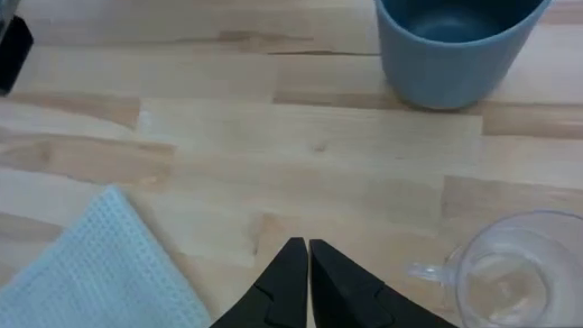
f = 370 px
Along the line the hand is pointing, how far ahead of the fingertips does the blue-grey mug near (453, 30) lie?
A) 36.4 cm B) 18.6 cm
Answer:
B
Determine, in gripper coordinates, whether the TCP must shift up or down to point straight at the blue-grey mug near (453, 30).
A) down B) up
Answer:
B
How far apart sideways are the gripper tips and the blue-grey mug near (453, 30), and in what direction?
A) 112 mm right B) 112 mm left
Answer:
A
